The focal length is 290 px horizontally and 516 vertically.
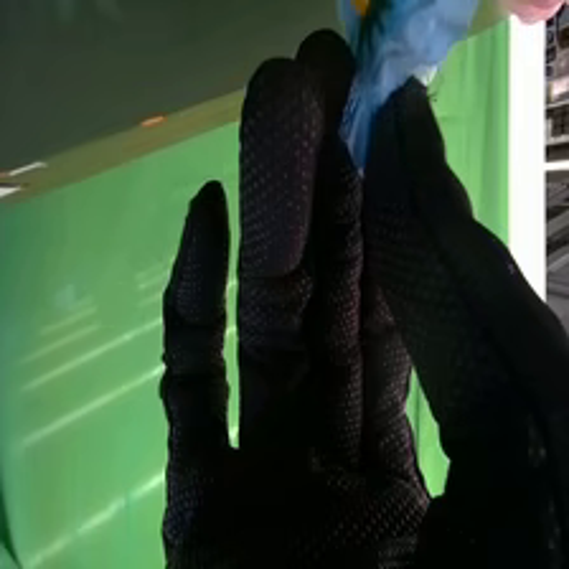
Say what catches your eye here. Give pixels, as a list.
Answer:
- blue flower (410, 49)

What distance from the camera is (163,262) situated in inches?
16.70
